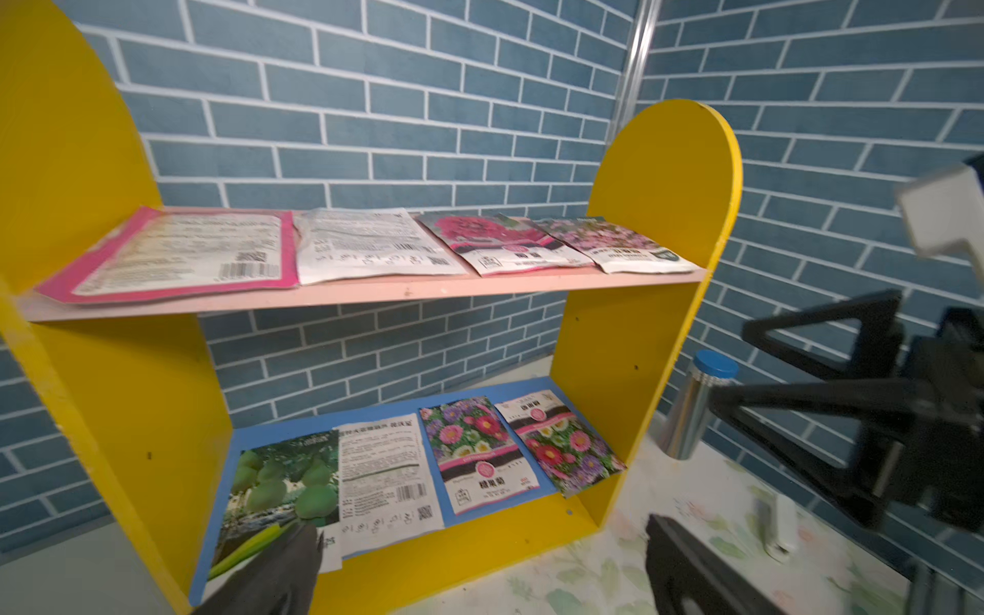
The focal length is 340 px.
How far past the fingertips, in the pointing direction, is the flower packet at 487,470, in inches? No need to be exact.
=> 10 in
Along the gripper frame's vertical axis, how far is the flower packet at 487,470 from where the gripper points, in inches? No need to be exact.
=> 10 in down
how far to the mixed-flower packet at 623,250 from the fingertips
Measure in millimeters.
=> 297 mm
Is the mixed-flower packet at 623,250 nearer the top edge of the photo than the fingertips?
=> yes
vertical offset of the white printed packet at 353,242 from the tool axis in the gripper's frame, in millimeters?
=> 24 mm up
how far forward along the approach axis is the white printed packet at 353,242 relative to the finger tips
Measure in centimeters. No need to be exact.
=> 20 cm
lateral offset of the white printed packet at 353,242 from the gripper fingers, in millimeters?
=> 99 mm to the left
